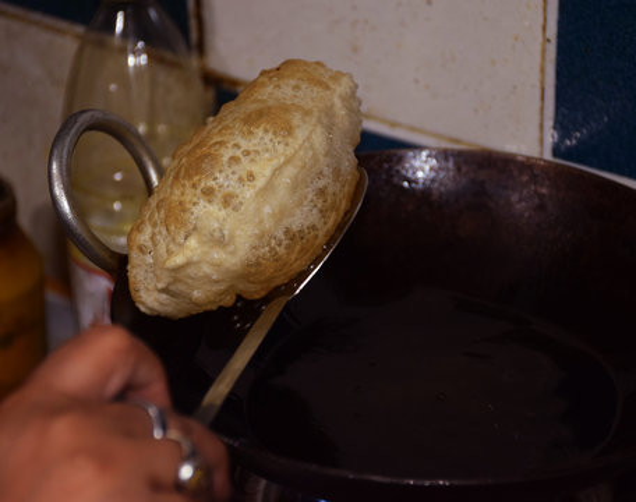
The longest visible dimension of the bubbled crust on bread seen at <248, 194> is 12 centimeters.
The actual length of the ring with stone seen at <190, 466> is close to 2 centimeters.
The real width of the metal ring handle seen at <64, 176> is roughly 6 centimeters.
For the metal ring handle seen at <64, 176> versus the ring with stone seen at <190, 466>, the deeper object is the metal ring handle.
